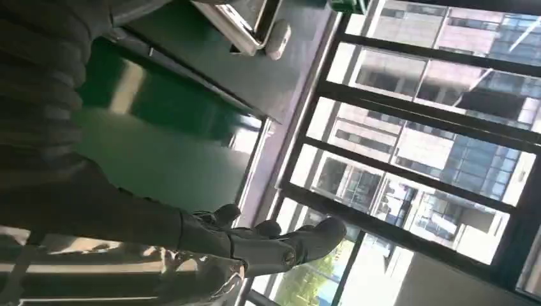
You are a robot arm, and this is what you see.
lens-to-spot at (x=456, y=119) distance (feet) = 8.1
the spot at (x=432, y=119) z distance from camera (feet) = 8.3
depth at the spot at (x=520, y=129) (feet) = 7.4
